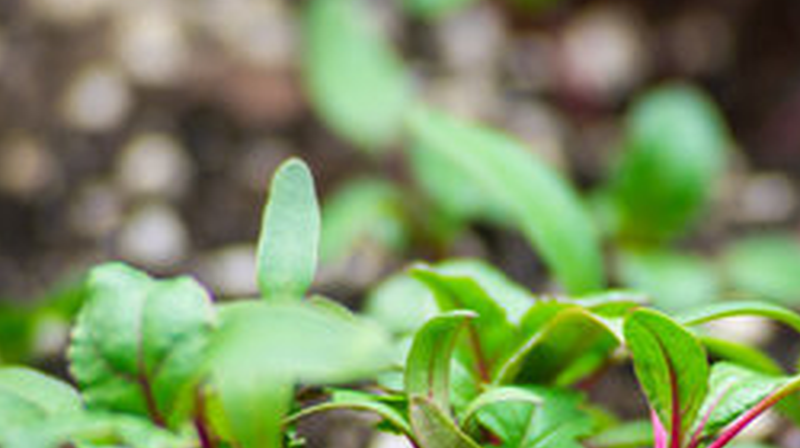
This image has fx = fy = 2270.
At what distance from the camera does the seedling leaf at pixel (520,196) appear? Answer in a sentence.
Answer: It's 11.9 in away.
please estimate depth for the spot at (155,395)
Answer in a sentence.
Answer: Its depth is about 8.6 in.
Along the viewing direction, how far away is the spot at (78,27)? Tell me briefly.
Answer: Roughly 15.8 in.
quick q: the spot at (49,24) farther from cam than the spot at (699,427)? Reply YES or NO.
Answer: YES
I want to know how far the seedling leaf at pixel (520,196) is from the spot at (699,427). Tell me briefly.
Answer: Just about 2.7 in.
What is the direct line distance between the spot at (49,24) and the spot at (155,395)? Answer in a sentence.
Answer: My estimate is 8.0 in.
